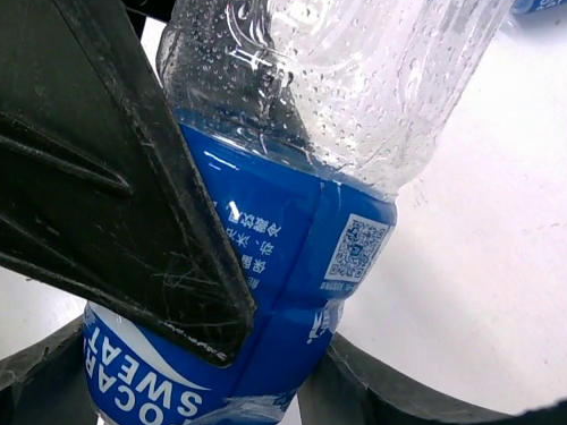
Hey, can you tell whether the bottle at <278, 77> is left or right of the gripper in this picture? right
is the blue label at <307, 235> on the left of the claw? Answer yes or no. no
To put the blue label at <307, 235> at the bottle at <278, 77>, which way in the frame must it move? Answer with up or down. up
